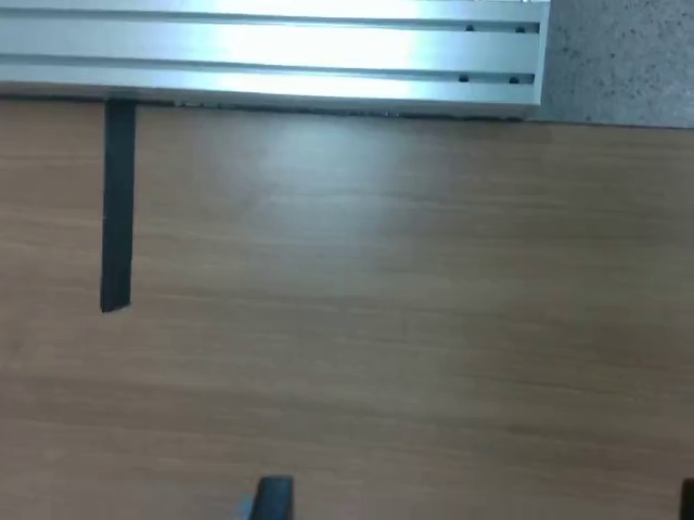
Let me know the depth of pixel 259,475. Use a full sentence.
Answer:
The z-distance from the camera to pixel 259,475 is 50.2 centimetres.
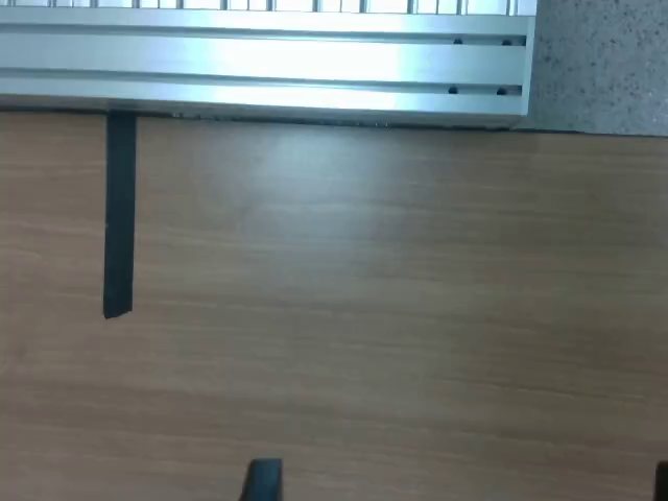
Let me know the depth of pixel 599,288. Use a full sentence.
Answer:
The z-distance from the camera to pixel 599,288 is 45.4 centimetres.
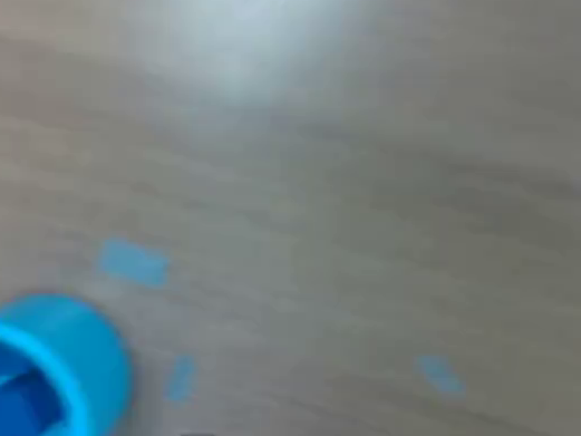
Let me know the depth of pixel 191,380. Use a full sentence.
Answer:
The z-distance from the camera to pixel 191,380 is 34.0 centimetres.
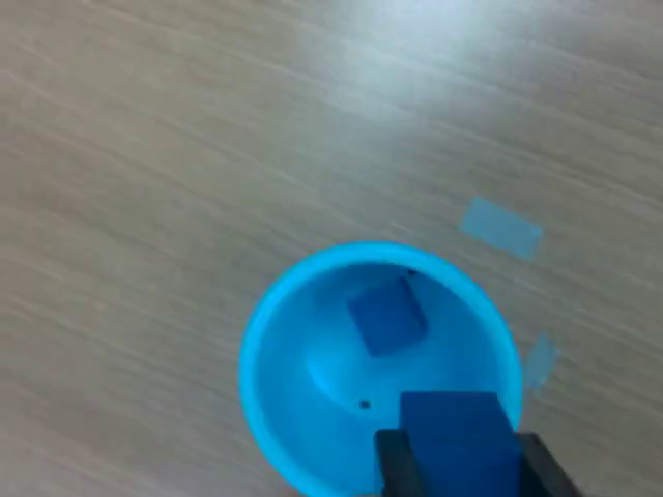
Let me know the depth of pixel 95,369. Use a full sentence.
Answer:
The z-distance from the camera to pixel 95,369 is 32.5 centimetres.
